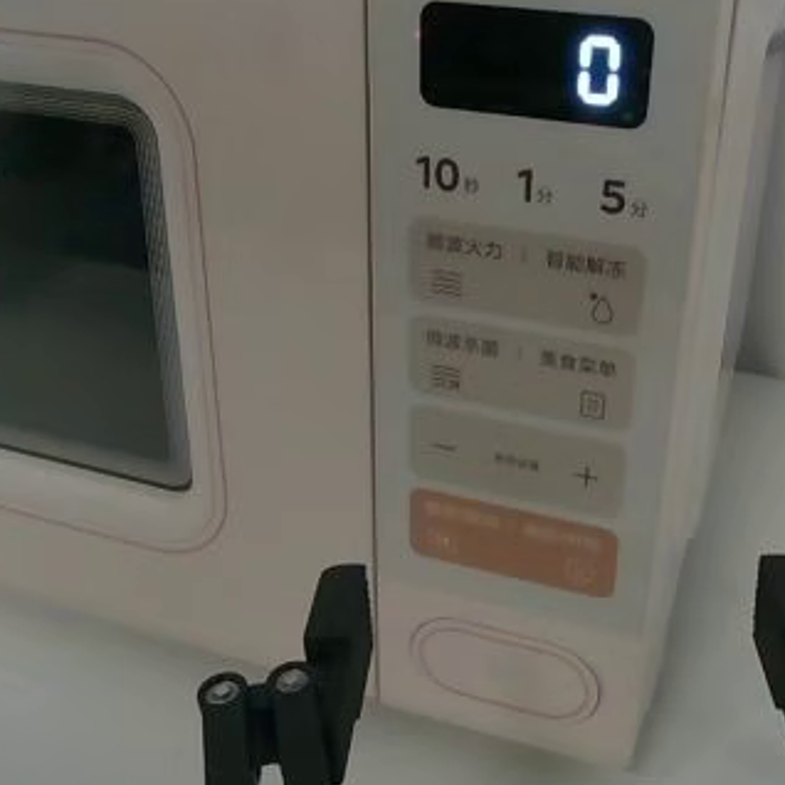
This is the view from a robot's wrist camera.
Operator: Give me the range from the camera to the wide pill-shaped button.
A. 283 millimeters B. 132 millimeters C. 62 millimeters
Robot: A
Operator: How long is the wide pill-shaped button at its longest point?
A. 33 millimeters B. 57 millimeters
Robot: B
